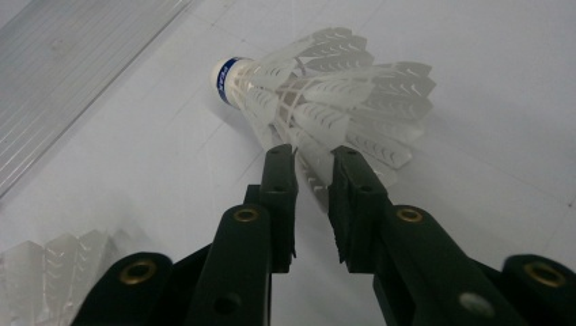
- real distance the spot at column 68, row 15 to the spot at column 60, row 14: 1.0 centimetres
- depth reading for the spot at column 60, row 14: 24.2 centimetres
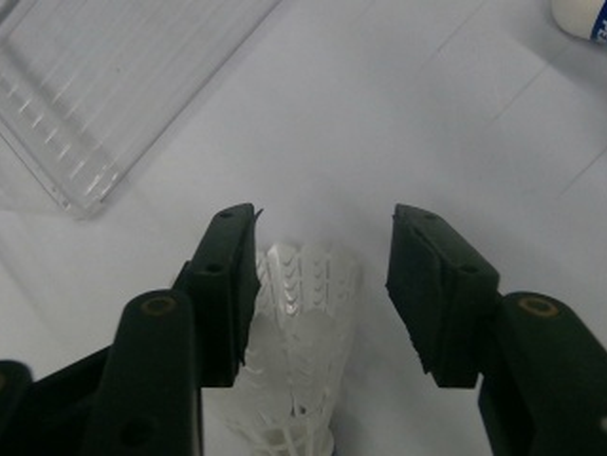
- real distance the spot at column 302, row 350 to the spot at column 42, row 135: 14.4 centimetres
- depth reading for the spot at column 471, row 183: 13.7 centimetres
